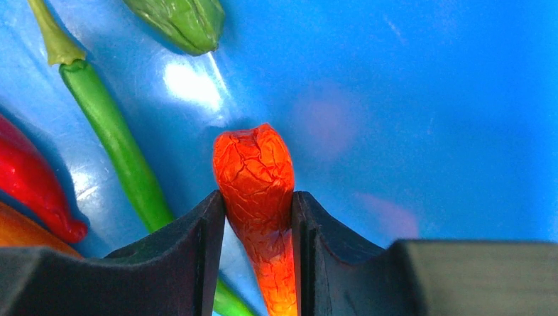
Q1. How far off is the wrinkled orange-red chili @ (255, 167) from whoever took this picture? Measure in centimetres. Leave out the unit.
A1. 12.0

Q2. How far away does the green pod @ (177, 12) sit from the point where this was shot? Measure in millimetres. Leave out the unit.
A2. 102

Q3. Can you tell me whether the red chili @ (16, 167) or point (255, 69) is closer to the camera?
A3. red chili @ (16, 167)

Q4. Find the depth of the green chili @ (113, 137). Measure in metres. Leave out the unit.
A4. 0.116

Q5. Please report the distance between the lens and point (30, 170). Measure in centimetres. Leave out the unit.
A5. 10.9

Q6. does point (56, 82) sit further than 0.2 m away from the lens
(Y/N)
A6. N.

